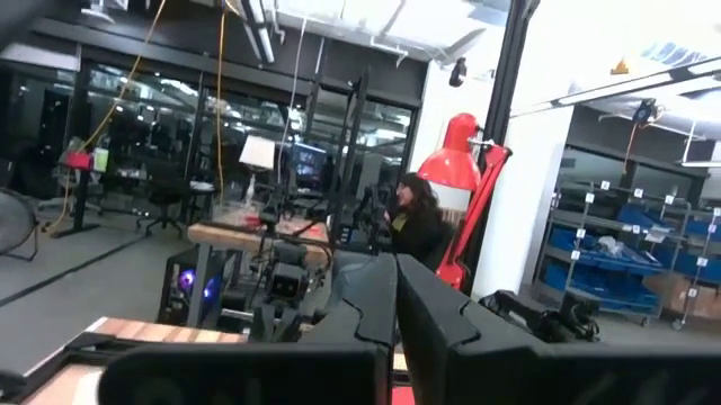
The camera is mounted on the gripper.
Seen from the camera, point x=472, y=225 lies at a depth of 0.65 metres.
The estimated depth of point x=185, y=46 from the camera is 4.43 metres.
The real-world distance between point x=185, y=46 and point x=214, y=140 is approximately 1.18 metres.
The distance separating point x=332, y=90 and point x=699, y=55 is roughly 3.57 metres.
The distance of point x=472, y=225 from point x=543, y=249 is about 4.98 metres.
